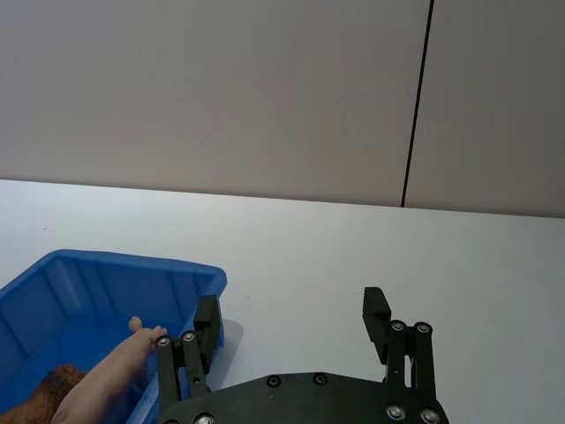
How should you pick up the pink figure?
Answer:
Grip it gently across its body and lift it straight up, clear of the bin's sides.
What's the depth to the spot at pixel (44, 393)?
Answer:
0.239 m
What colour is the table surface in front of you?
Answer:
White
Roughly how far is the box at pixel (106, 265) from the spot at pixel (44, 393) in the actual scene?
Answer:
0.108 m
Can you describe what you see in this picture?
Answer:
Your open black gripper is over a white table, with a blue plastic bin on the left holding a pale pink figure and a brown, furry-looking figure, and a plain wall behind.
